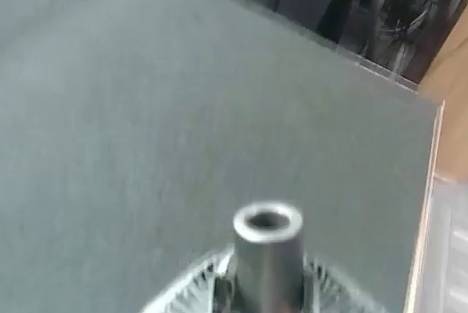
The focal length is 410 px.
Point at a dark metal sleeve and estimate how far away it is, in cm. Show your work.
Position in the image: (267, 263)
Endpoints: (236, 268), (303, 270)
Size in pixels = sqrt((303 - 236)^2 + (270 - 268)^2) = 67 px
Real size ≈ 1.9 cm
Distance = focal length * real size / size in pixels = 410 * 1.9 / 67 = 11.6 cm
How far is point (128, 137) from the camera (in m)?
0.257
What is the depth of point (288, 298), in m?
0.120
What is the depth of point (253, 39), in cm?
36.8
